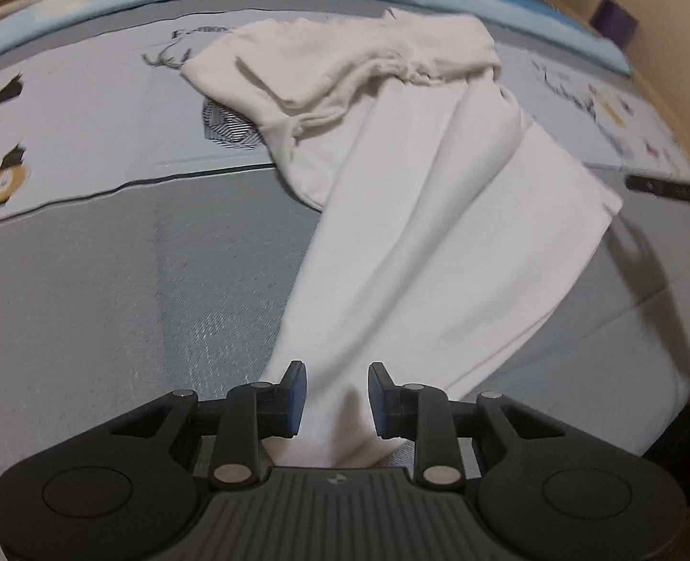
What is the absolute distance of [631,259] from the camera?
12.80 inches

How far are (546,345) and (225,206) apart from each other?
26.2cm

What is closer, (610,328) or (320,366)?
(320,366)

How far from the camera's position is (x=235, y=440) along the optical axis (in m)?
0.072

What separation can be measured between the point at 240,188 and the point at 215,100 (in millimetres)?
112

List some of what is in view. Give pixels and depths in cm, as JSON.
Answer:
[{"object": "grey bed cover", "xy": [157, 299], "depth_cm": 19.9}, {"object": "white garment", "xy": [421, 203], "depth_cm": 25.6}]

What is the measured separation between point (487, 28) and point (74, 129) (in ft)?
2.284

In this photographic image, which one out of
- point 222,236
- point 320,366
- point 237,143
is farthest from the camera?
point 237,143

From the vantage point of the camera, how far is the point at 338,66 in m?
0.306

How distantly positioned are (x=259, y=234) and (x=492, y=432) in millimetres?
194

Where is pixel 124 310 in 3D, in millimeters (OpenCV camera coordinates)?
(-135, 18, 190)

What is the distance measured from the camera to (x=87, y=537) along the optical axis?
34 mm

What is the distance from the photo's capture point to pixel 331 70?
1.000 ft

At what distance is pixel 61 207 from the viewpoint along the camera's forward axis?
206mm

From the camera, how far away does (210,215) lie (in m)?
0.231

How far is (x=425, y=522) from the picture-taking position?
0.048m

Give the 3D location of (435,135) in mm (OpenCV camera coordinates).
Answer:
(85, -136, 310)
